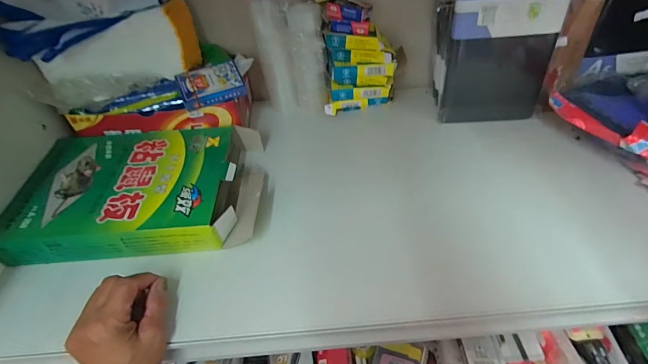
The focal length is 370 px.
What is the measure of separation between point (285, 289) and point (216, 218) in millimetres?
127

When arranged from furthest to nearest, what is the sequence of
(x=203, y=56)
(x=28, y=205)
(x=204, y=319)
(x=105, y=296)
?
(x=203, y=56), (x=28, y=205), (x=204, y=319), (x=105, y=296)

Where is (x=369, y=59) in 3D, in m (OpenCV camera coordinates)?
(0.072, -0.197, 0.576)

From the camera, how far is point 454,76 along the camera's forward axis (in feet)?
1.83

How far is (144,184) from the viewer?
498 mm

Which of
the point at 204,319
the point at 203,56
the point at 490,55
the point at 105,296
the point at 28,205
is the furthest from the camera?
the point at 203,56

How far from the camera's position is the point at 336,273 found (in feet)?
1.62

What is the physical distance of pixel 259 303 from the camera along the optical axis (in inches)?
18.23

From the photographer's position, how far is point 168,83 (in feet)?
1.85

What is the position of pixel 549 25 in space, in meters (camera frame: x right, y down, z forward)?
(0.309, -0.216, 0.488)

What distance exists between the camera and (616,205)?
0.47 meters

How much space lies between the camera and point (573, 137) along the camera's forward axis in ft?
1.81

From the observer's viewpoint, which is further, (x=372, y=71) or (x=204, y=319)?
(x=372, y=71)

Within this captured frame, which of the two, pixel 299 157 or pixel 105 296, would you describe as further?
pixel 299 157

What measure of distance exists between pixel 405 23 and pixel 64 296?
638 millimetres

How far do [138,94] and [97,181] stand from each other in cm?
13.9

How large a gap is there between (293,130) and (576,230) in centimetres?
43.2

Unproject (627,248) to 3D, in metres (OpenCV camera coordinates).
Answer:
(0.355, 0.077, 0.426)

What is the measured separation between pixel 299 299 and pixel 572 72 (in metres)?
0.53

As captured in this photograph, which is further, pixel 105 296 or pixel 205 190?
pixel 205 190

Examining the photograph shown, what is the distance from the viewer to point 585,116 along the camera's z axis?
19.06 inches

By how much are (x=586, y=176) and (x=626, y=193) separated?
4.8 centimetres

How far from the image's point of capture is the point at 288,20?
544mm
